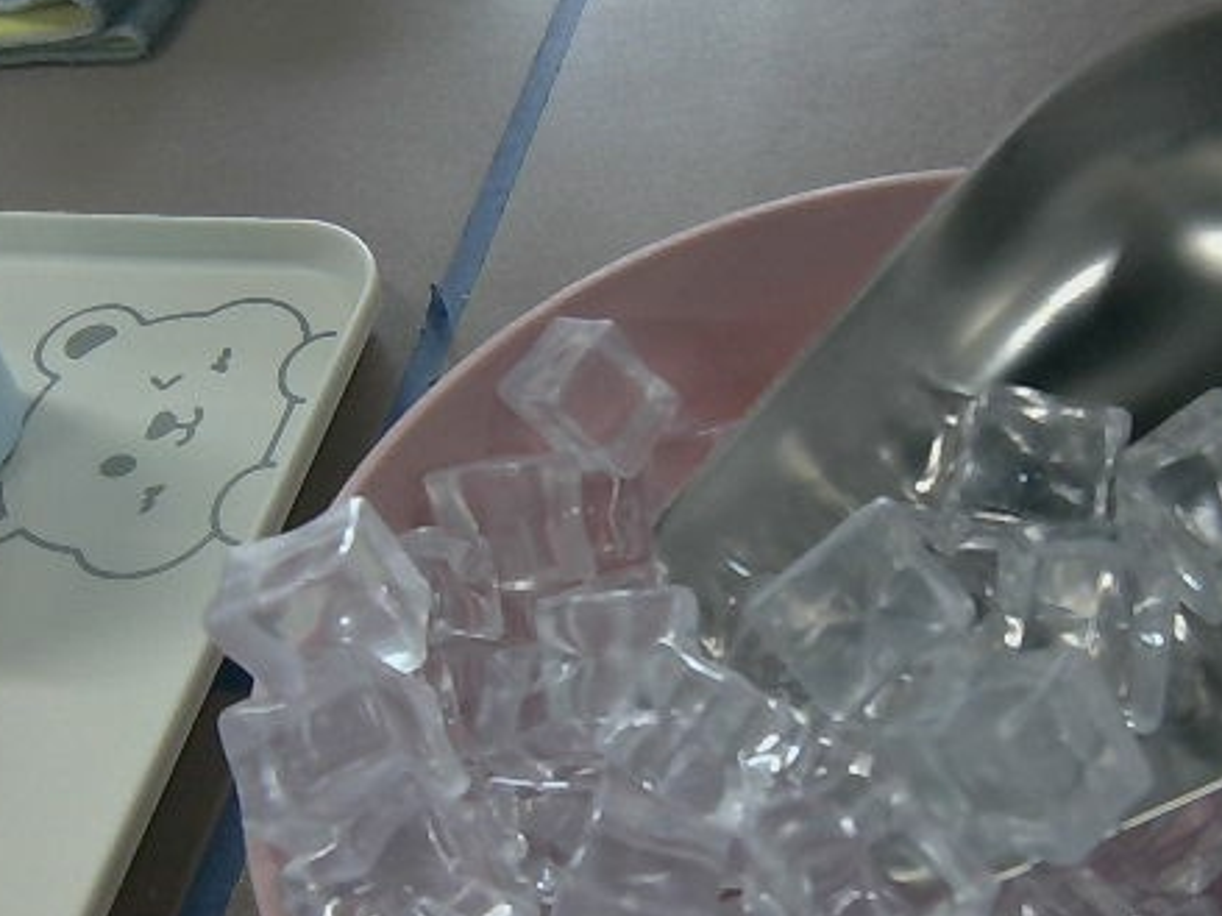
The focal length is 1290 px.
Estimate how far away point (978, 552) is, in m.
0.191
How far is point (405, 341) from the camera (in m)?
0.377
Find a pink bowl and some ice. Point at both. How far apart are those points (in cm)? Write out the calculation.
Pink bowl: at (719, 304), depth ≈ 25.9 cm
Ice: at (572, 388), depth ≈ 24.0 cm
Gap across the image ≈ 3.3 cm
Depth gap = 25.9 - 24.0 = 1.9 cm
Total distance = sqrt(gap across the image^2 + depth gap^2) = sqrt(3.3^2 + 1.9^2) = 3.8 cm
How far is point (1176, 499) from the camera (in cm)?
19.4
